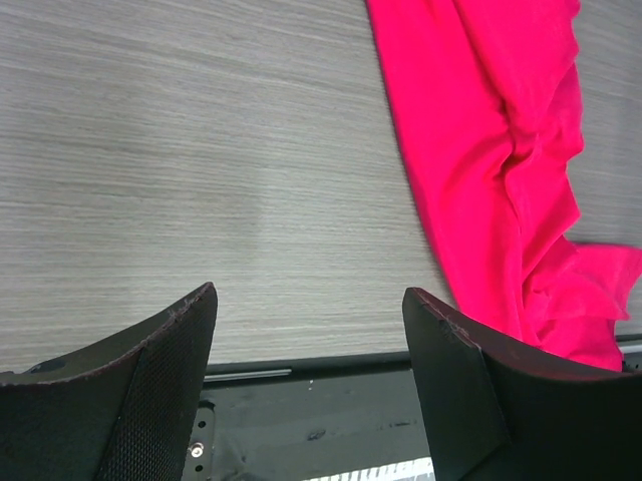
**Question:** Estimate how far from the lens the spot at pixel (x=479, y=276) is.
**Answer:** 15.2 inches.

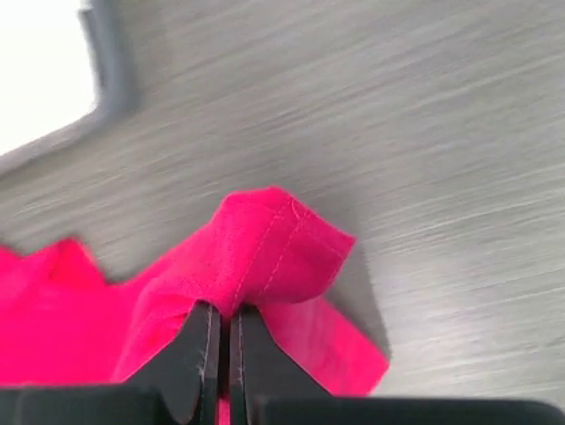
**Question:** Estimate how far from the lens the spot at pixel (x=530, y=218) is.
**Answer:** 15.0 inches.

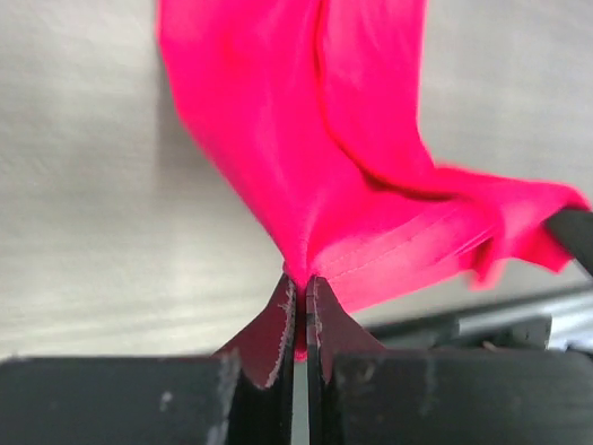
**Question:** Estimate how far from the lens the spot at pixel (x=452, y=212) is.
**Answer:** 8.1 inches.

